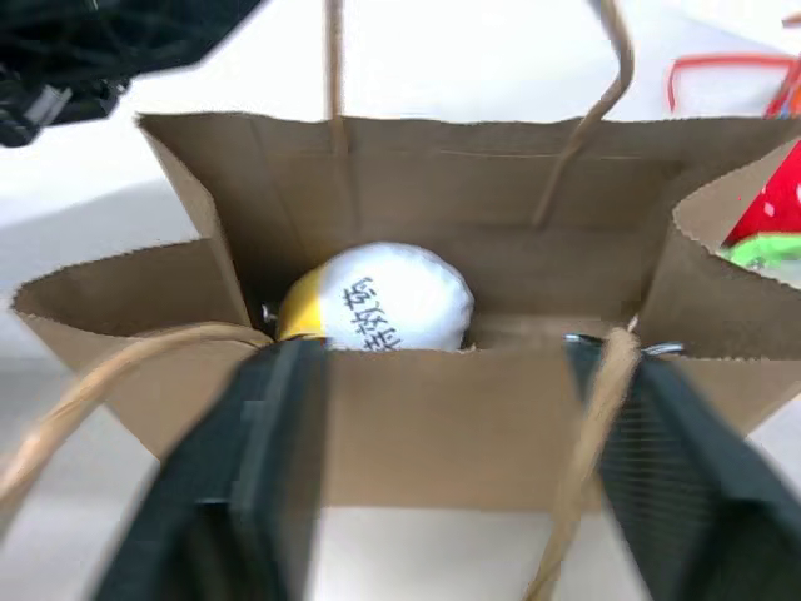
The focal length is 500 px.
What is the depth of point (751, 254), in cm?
26.4
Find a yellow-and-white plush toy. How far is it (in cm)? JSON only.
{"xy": [377, 307], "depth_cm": 20.7}
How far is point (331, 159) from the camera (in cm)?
19.6
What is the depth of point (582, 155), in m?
0.182
